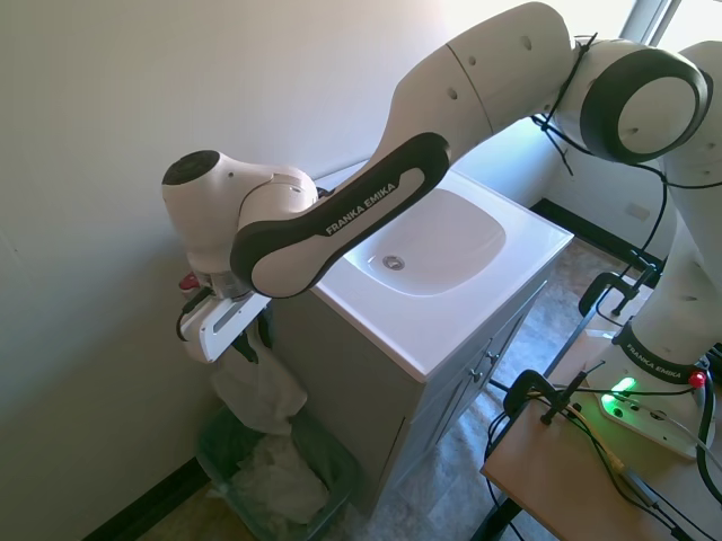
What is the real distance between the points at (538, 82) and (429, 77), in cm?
10.6
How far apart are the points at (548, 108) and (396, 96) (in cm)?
16.4
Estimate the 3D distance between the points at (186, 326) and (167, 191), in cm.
17.5
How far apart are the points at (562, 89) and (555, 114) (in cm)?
4.0
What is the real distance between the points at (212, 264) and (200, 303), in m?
0.063
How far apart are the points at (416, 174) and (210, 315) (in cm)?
32.4
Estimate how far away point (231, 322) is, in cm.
62.4
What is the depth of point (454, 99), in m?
0.440
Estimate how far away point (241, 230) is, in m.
0.480
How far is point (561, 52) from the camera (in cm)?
42.5
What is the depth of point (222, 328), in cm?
61.1
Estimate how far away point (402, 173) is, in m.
0.437
